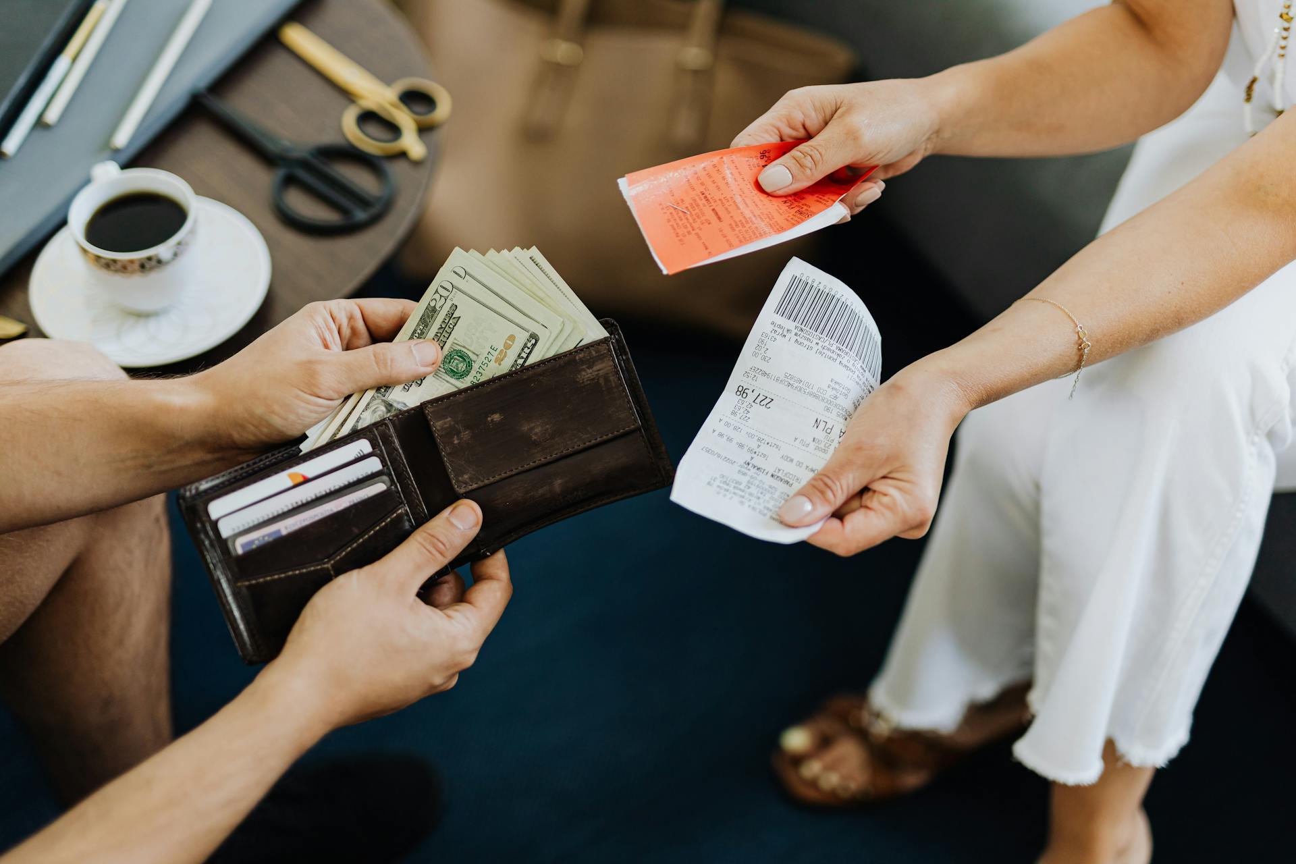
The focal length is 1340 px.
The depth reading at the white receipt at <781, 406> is 65.1 cm.
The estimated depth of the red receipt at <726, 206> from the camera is 66.1 cm.
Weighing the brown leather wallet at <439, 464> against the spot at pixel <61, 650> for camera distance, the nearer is the brown leather wallet at <439, 464>.
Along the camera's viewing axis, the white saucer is 69.7 cm out.
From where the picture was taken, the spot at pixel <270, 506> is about 61.2 cm away.
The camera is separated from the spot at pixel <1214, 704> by 101.2 cm.
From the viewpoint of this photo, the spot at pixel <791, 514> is 62.0 cm away.
